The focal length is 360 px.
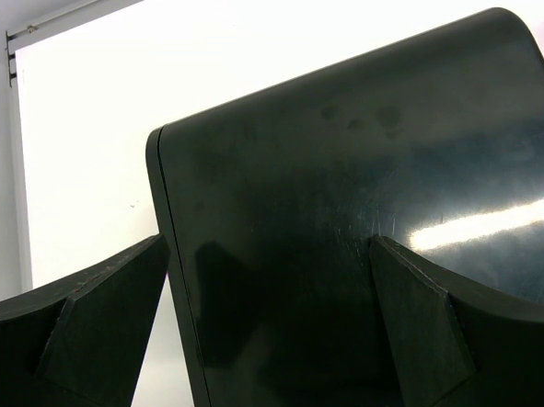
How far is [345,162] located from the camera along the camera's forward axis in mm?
165

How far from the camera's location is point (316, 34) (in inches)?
14.64

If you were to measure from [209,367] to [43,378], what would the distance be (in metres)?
0.100

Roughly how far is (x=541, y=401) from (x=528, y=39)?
6.34 inches

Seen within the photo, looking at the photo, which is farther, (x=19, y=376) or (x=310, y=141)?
(x=310, y=141)

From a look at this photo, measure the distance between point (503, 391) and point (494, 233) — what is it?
98 mm

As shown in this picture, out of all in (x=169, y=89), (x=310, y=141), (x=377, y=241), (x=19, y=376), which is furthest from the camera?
(x=169, y=89)

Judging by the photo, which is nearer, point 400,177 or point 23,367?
point 23,367

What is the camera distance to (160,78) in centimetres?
41.2

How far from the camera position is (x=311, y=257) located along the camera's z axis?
0.161 meters

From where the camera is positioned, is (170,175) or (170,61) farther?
(170,61)

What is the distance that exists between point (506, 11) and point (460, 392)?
0.173m

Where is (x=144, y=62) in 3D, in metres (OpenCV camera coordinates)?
(-0.148, -0.165, 0.421)

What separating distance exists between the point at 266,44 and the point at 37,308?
366mm

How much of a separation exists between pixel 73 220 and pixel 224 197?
1.013 feet

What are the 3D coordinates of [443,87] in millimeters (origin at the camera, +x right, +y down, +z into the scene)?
(78, -53, 160)

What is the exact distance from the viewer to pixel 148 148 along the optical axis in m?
0.194

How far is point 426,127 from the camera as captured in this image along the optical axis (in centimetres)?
15.8

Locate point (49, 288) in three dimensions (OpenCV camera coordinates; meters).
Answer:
(-0.057, 0.022, 0.093)

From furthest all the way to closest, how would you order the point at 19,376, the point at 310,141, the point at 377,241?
the point at 310,141
the point at 377,241
the point at 19,376

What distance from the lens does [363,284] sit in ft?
0.506

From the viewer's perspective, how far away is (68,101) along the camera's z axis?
440mm

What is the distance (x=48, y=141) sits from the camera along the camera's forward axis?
0.437m
